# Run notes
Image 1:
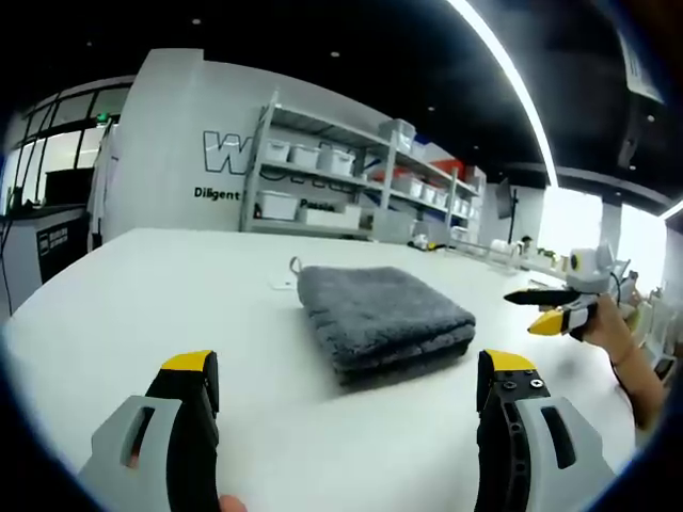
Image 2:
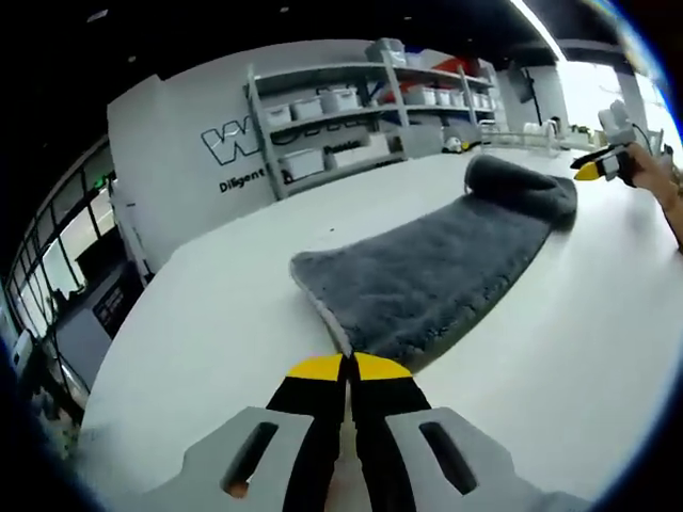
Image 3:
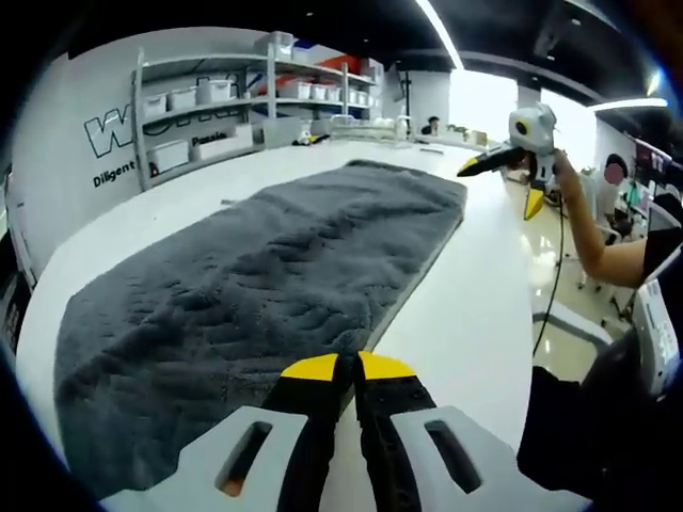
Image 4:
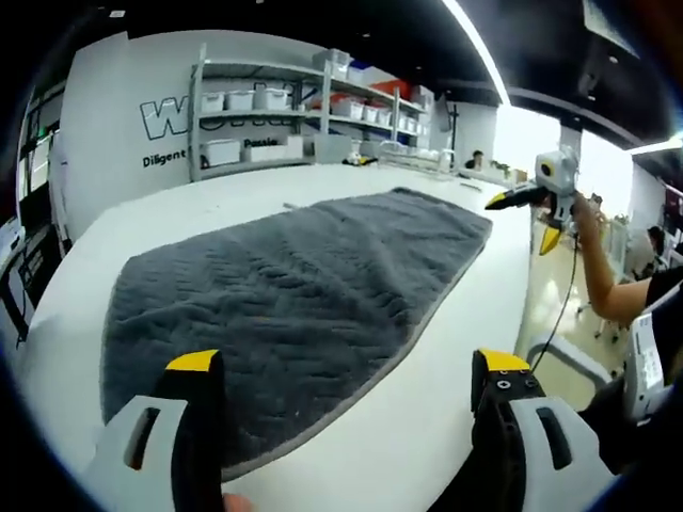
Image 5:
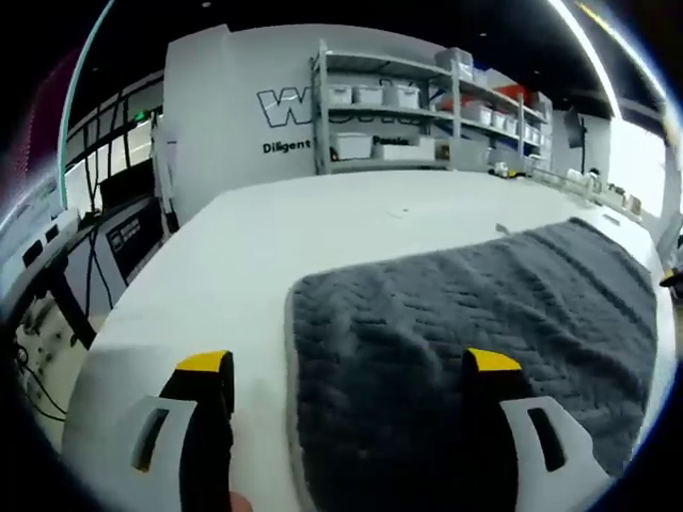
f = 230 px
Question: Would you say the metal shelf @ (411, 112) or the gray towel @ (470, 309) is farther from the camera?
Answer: metal shelf

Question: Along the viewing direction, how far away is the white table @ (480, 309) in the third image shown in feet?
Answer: 0.5

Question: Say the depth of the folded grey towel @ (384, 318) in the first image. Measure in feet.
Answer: 0.6

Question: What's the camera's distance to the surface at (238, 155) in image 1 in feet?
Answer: 7.0

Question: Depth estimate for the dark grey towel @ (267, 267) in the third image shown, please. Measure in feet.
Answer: 0.6

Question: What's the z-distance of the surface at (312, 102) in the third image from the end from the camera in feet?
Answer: 8.4

